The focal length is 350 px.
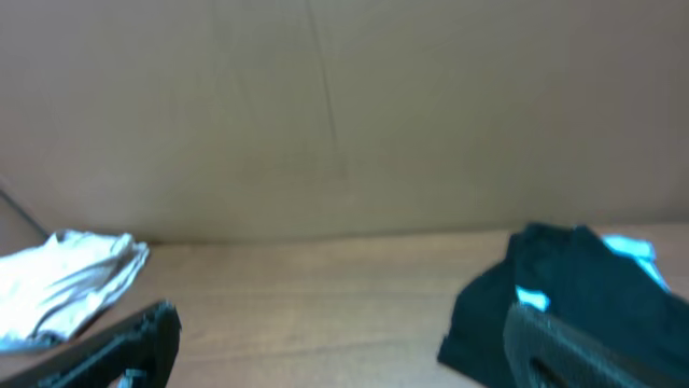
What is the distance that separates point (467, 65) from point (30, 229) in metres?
1.111

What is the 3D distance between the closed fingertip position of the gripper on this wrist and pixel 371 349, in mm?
498

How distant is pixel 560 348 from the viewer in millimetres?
72

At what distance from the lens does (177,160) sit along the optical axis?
0.705 meters

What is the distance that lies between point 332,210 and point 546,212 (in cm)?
43.0

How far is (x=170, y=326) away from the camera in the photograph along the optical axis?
0.091m

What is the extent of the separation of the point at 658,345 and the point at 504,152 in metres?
0.339

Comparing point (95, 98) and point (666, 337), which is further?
point (95, 98)

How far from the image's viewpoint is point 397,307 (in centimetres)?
60.1

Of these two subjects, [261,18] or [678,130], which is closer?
[261,18]

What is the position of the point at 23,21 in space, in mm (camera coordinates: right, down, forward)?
(-509, -274, 556)

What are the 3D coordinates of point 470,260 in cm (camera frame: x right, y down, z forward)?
(24.6, 12.9, 66.3)

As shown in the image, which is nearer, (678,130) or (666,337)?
(666,337)

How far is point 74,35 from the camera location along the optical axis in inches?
22.04

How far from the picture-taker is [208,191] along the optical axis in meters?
0.752

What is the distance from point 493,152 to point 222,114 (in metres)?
0.489

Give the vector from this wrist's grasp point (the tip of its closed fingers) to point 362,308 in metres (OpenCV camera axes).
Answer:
(0.037, 0.170, 0.520)

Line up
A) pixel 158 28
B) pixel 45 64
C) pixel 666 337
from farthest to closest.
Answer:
pixel 45 64 → pixel 158 28 → pixel 666 337

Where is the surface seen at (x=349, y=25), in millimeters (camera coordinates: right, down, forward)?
(12, -243, 507)

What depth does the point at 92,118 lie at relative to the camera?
26.09 inches

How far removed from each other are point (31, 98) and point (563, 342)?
0.880m

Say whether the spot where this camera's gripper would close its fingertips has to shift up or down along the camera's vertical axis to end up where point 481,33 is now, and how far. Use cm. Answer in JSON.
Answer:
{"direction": "up", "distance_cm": 26.2}

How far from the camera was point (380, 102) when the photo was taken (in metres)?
0.581

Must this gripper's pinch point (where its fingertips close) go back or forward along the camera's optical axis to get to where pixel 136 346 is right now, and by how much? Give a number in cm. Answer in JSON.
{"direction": "back", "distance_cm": 1.9}

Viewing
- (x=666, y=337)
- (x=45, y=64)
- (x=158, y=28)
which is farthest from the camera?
(x=45, y=64)

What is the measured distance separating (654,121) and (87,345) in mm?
745

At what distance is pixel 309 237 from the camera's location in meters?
0.804
